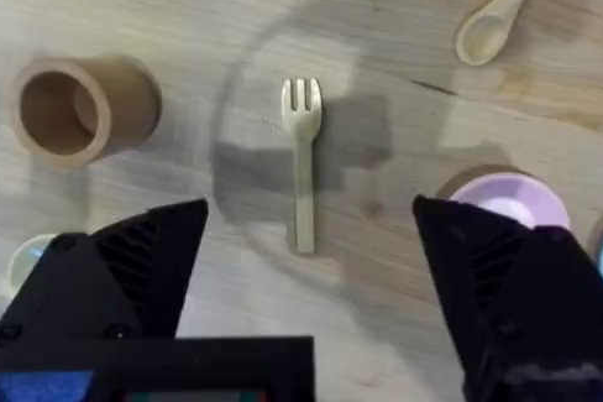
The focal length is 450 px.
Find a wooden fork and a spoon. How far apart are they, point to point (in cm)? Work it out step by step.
Wooden fork: at (302, 97), depth ≈ 28.1 cm
Spoon: at (482, 35), depth ≈ 26.0 cm
Gap across the image ≈ 10.9 cm
Depth gap = 28.1 − 26.0 = 2.1 cm
Straight-line distance = √(gap across the image² + depth gap²) = √(10.9² + 2.1²) = 11.1 cm
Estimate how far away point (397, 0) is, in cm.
26.4
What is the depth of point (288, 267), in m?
0.308
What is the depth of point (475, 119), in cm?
27.4
